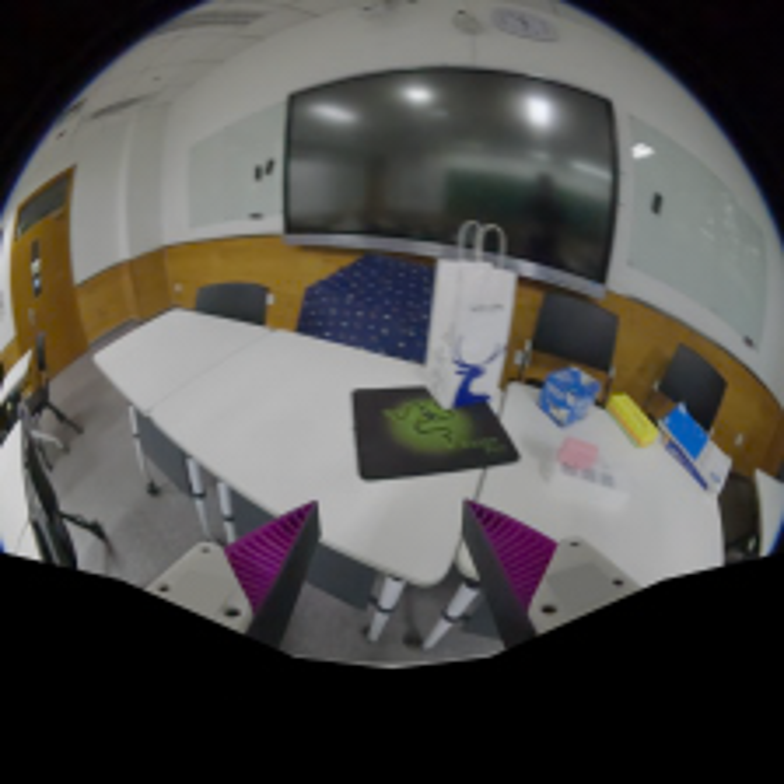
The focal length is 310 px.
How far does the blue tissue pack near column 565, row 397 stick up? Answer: It's 3.7 in tall.
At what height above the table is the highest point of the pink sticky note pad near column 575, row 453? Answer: It reaches 3.4 in.
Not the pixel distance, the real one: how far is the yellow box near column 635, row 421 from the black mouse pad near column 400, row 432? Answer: Best guess: 22.4 in.
